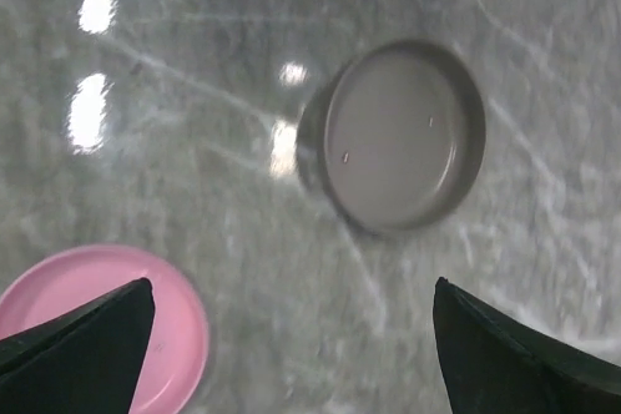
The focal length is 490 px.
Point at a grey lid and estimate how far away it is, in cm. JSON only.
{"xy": [404, 121], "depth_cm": 30.3}
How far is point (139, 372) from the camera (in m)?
0.139
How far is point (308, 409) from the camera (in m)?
0.317
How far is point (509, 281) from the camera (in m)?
0.335
